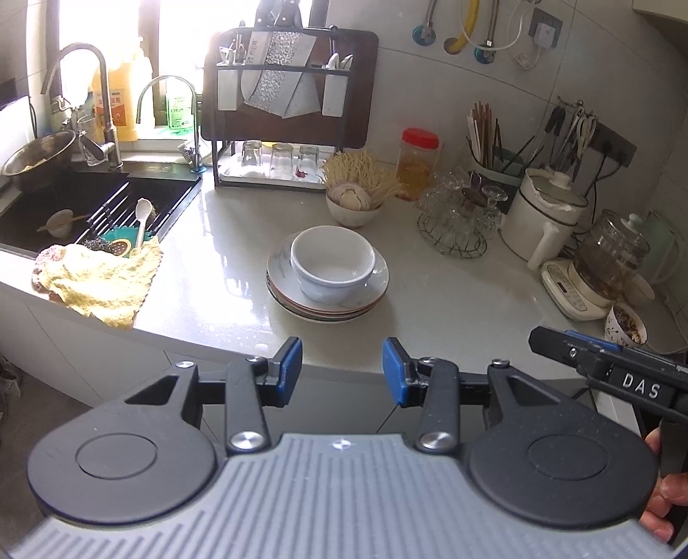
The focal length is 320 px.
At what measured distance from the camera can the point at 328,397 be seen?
0.496 meters

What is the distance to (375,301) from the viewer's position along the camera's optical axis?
0.456 meters

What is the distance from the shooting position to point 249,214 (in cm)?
65.0

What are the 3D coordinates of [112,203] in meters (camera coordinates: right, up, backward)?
(-0.598, 0.175, -0.666)

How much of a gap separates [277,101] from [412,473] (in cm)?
69.4

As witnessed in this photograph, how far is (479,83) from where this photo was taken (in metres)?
0.667

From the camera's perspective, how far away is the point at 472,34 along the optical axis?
22.41 inches

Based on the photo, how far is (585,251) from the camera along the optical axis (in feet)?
1.872

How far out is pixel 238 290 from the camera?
497mm

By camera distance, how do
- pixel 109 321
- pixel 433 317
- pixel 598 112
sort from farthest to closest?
pixel 598 112 > pixel 433 317 > pixel 109 321

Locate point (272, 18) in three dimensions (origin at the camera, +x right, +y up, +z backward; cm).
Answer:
(-13.8, 48.5, -46.9)

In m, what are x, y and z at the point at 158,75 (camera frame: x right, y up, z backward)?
(-0.594, 0.622, -0.765)

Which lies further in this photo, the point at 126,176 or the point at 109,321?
the point at 126,176

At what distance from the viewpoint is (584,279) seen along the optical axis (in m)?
0.570

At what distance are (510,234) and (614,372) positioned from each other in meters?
0.661

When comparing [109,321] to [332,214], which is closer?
[109,321]

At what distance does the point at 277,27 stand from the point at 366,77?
24.4 centimetres

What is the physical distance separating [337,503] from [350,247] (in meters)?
0.466

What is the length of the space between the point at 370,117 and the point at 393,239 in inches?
12.23

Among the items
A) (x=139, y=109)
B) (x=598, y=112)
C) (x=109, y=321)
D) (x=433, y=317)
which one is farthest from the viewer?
(x=598, y=112)

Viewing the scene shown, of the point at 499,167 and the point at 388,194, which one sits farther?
the point at 499,167

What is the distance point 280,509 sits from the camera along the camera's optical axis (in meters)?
0.041

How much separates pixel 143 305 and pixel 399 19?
0.795 meters
